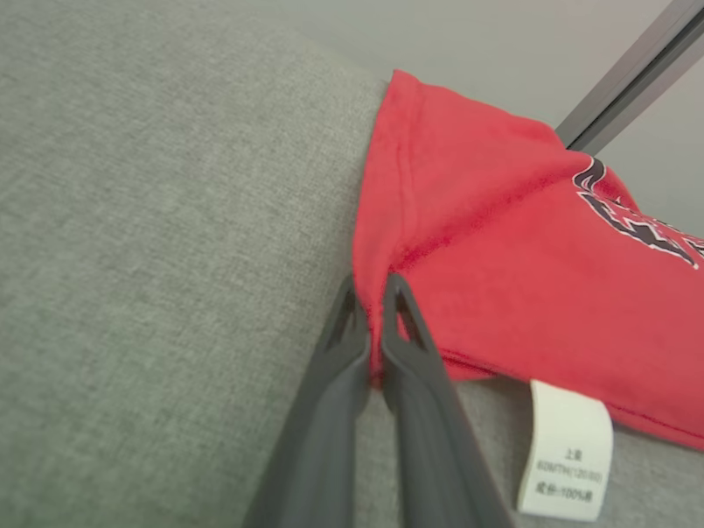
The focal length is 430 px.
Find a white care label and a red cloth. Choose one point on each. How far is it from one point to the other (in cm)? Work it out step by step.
White care label: at (566, 449), depth ≈ 10.6 cm
Red cloth: at (570, 288), depth ≈ 16.7 cm
Offset across the image ≈ 4.4 cm
Depth offset = 16.7 - 10.6 = 6.1 cm
Distance = sqrt(offset across the image^2 + depth offset^2) = sqrt(4.4^2 + 6.1^2) = 7.5 cm
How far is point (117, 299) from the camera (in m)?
0.099
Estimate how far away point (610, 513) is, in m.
0.118
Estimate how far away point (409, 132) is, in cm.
19.0
